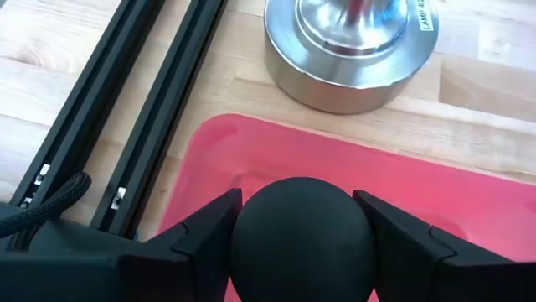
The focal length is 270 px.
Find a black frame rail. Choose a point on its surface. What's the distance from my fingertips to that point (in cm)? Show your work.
Where the fingertips would meet: at (295, 201), depth ≈ 11.0 cm
Black frame rail: at (127, 193), depth ≈ 17.2 cm
Ahead = object depth - fingertip depth = 17.2 - 11.0 = 6.2 cm
Right of the fingertips ≈ -10.1 cm
Down from the fingertips ≈ 0.6 cm
Distance = √(ahead² + right² + down²) = √(6.2² + (-10.1)² + 0.6²) = 11.9 cm
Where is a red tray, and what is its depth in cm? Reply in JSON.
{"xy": [246, 152], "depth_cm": 17.3}
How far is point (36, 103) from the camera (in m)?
0.213
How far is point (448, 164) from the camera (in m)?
0.194
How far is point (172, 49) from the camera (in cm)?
20.5
